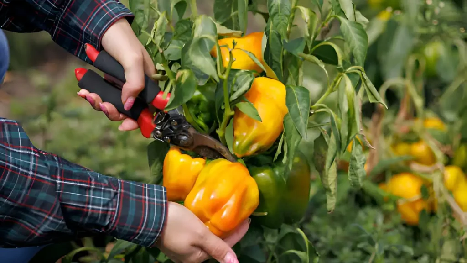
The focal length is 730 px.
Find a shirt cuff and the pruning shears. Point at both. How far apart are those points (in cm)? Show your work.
Shirt cuff: pixel (139, 213), depth ≈ 76.9 cm
Pruning shears: pixel (147, 107), depth ≈ 84.1 cm
Gap in the image plane ≈ 11.3 cm
Depth gap = 84.1 - 76.9 = 7.2 cm
Total distance = sqrt(gap in the image plane^2 + depth gap^2) = sqrt(11.3^2 + 7.2^2) = 13.4 cm
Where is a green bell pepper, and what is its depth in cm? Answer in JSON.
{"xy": [282, 191], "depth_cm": 85.7}
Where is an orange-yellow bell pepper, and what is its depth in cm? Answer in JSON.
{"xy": [223, 196], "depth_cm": 79.4}
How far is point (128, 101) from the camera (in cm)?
80.9
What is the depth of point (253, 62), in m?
0.843
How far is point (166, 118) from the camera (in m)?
0.830
